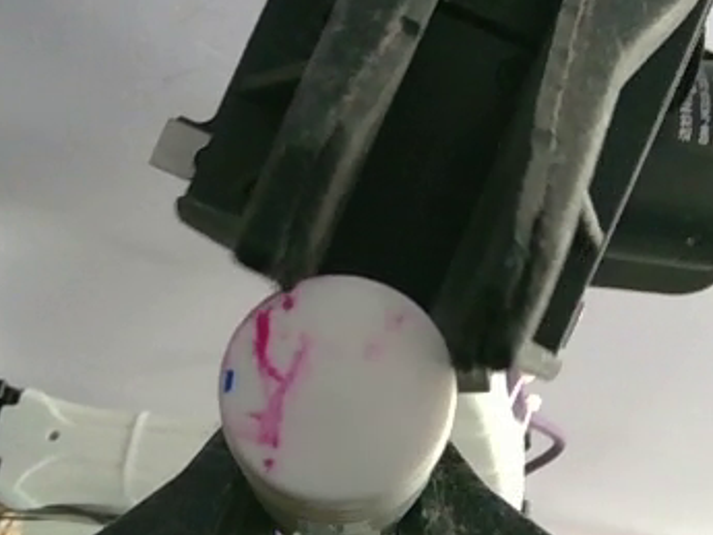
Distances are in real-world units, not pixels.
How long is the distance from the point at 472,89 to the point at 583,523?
2.783 ft

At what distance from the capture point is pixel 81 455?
54.4cm

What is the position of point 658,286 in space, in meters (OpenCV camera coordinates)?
(0.093, 0.006, 0.276)

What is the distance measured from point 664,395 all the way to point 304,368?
2.657ft

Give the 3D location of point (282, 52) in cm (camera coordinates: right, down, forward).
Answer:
(-1.2, -3.5, 14.7)

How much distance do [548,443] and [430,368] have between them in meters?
0.810

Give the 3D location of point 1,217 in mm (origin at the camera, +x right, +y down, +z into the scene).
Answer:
(-322, -45, 807)

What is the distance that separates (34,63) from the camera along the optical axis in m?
0.740

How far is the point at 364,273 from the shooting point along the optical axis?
0.491 ft

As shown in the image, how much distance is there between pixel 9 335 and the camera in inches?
33.92

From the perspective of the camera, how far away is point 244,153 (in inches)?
5.77

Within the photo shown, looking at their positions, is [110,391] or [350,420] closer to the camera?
[350,420]

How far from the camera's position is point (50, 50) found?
735 millimetres

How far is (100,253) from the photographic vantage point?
0.819 m

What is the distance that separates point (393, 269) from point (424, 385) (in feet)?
0.190

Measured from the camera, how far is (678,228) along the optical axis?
23.3 centimetres

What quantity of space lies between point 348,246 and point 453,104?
0.097 feet

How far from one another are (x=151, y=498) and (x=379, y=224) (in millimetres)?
70

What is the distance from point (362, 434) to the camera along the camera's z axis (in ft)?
0.298
